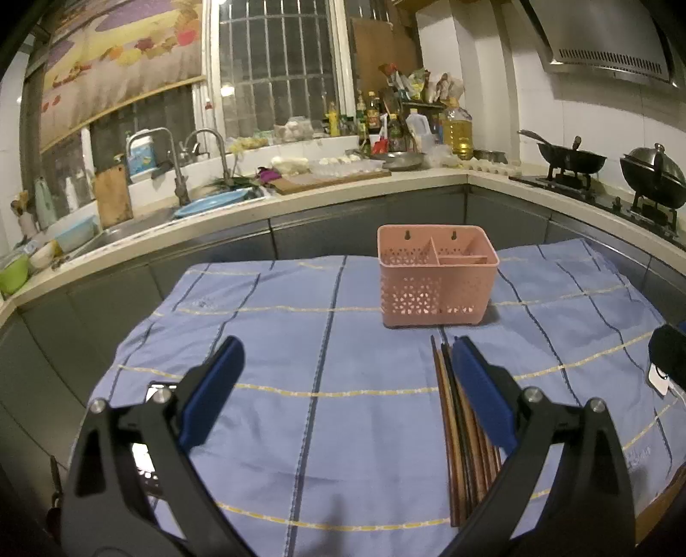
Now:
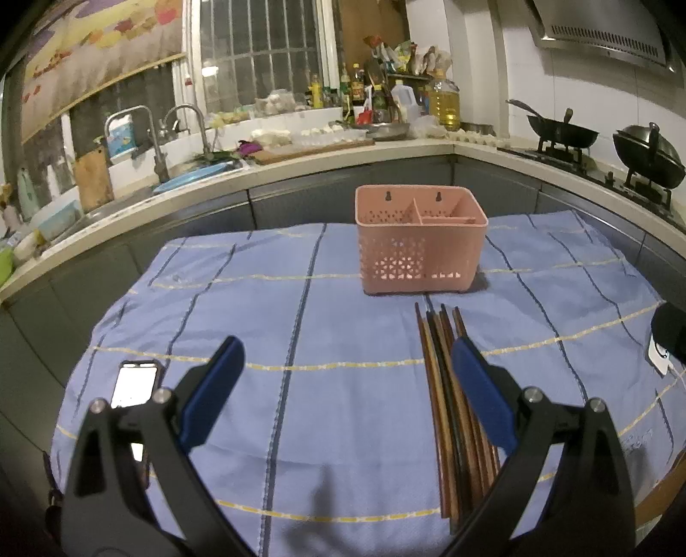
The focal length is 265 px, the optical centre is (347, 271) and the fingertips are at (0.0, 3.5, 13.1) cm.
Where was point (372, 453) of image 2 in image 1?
[391, 470]
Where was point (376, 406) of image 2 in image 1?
[396, 429]
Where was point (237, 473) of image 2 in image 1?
[267, 487]
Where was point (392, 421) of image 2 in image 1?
[410, 442]
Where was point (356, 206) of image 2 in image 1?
[378, 245]
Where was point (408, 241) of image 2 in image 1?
[426, 280]
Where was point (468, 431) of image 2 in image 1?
[476, 450]
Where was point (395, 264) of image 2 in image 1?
[413, 300]
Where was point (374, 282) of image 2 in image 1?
[393, 317]
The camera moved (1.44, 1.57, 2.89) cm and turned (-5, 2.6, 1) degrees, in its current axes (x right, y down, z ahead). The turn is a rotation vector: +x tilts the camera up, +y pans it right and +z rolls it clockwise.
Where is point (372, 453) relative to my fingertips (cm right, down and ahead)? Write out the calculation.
Same point in image 1: (391, 470)
Lens distortion: too large to triangulate
Estimated depth ≈ 18.6 cm
Right of the camera ≈ 2.2 cm
Down from the camera ≈ 15.6 cm
From the fingertips = (right, down, depth) - fingertips = (2.2, 15.6, 18.6) - (0.0, 3.5, 13.1) = (2.2, 12.1, 5.5) cm
If I closed now, would that point be between the fingertips? no
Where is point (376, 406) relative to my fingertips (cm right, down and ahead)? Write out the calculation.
Same point in image 1: (396, 429)
Lens distortion: too large to triangulate
Estimated depth ≈ 22.4 cm
Right of the camera ≈ 2.8 cm
Down from the camera ≈ 12.7 cm
From the fingertips = (right, down, depth) - fingertips = (2.8, 12.7, 22.4) - (0.0, 3.5, 13.1) = (2.8, 9.2, 9.3) cm
If I closed now, would that point be between the fingertips? no
